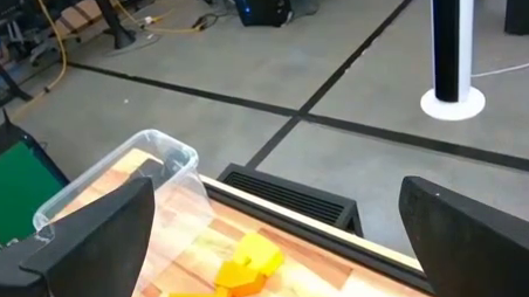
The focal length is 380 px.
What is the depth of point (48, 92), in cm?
395.2
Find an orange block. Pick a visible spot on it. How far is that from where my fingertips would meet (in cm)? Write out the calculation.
Where the fingertips would meet: at (286, 196), depth ≈ 10.9 cm
Orange block: at (236, 278), depth ≈ 55.4 cm
Ahead = object depth - fingertip depth = 55.4 - 10.9 = 44.5 cm
Right of the fingertips ≈ -2.9 cm
Down from the fingertips ≈ 19.6 cm
Total distance = sqrt(ahead^2 + right^2 + down^2) = sqrt(44.5^2 + (-2.9)^2 + 19.6^2) = 48.7 cm
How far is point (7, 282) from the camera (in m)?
0.052
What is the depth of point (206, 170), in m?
2.180
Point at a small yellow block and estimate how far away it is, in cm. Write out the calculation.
Pixel: (258, 255)
Edges: (239, 244), (281, 265)
Size in the image = sqrt((281 - 239)^2 + (265 - 244)^2) = 47 px
Actual size ≈ 7.2 cm
Distance from the camera = focal length * actual size / size in the image = 380 * 7.2 / 47 = 58.2 cm
